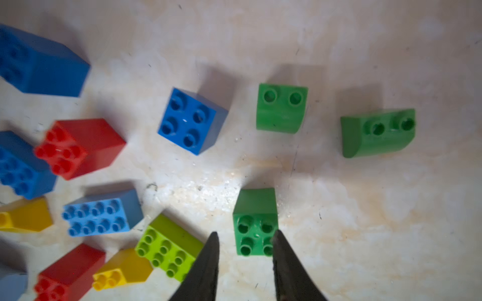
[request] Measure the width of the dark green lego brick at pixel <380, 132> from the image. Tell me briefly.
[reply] Approximately 2.8cm.
